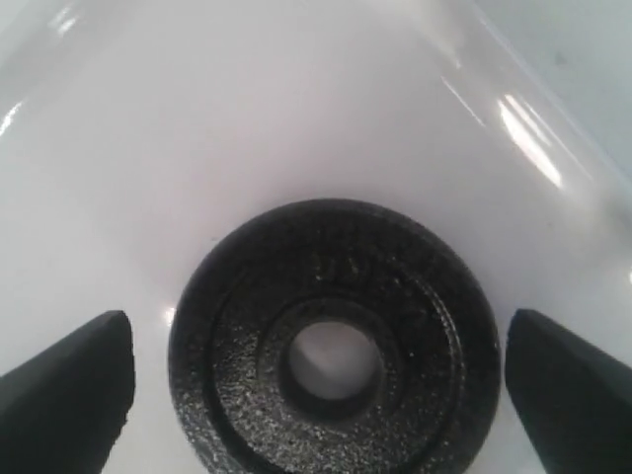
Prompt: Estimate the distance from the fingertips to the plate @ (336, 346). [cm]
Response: Around 2.9 cm, I'd say.

